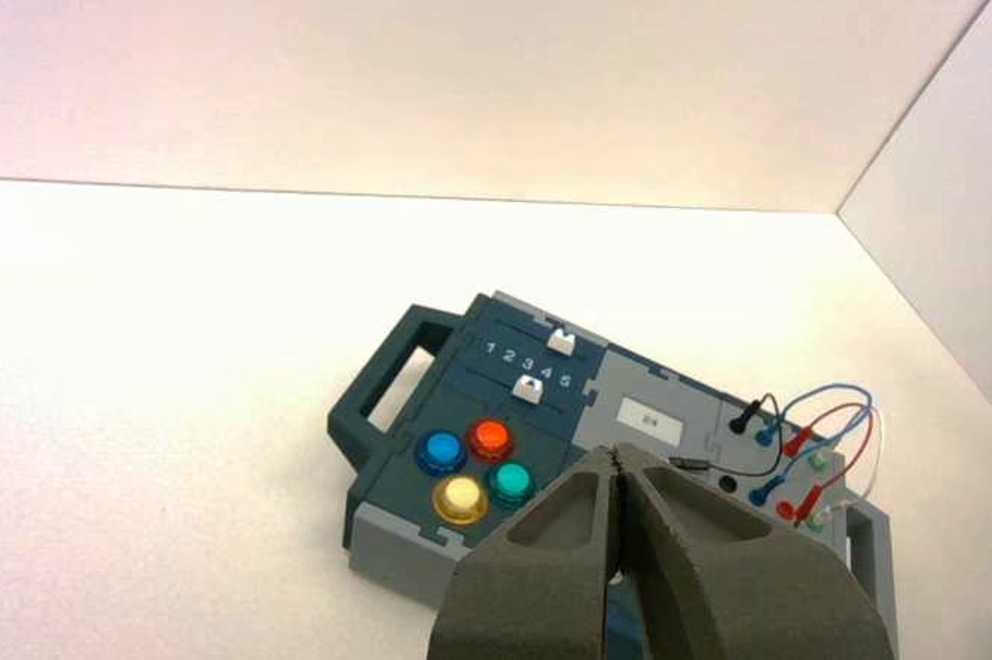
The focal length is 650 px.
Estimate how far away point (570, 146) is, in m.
0.711
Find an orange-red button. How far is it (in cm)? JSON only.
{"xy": [487, 434], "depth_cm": 41.3}
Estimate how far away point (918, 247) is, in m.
0.847
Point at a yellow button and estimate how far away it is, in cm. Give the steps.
Location: (460, 504)
Edge pixels: (433, 499), (487, 499)
Size in the image = 487 − 433 = 54 px
True size ≈ 3.1 cm
Distance from the camera = focal length × true size ÷ size in the image = 650 × 3.1 ÷ 54 = 37.3 cm
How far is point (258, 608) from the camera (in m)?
0.393
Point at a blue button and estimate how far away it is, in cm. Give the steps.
Location: (439, 452)
Edge pixels: (418, 463), (460, 442)
Size in the image = √((460 − 418)² + (463 − 442)²) = 47 px
True size ≈ 2.9 cm
Distance from the camera = focal length × true size ÷ size in the image = 650 × 2.9 ÷ 47 = 40.1 cm
